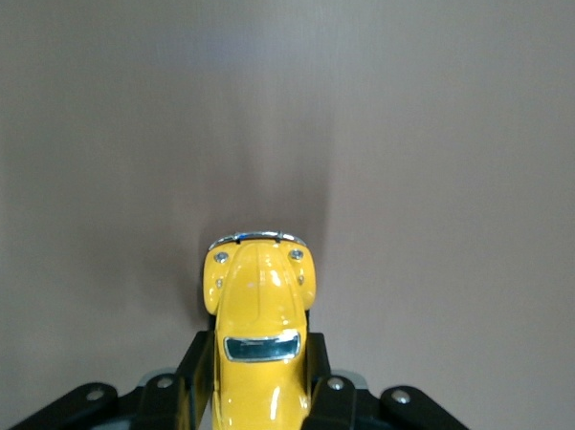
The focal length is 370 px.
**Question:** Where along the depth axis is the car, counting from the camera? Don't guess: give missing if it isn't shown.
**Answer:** 13.3cm

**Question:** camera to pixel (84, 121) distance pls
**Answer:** 13.8cm

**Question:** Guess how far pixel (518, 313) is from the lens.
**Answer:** 17.9cm

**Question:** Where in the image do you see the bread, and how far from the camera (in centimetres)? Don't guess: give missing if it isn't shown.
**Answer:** missing

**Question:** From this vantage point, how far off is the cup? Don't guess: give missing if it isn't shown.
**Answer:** missing

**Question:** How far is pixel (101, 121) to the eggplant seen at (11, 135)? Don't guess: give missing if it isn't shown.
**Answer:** missing

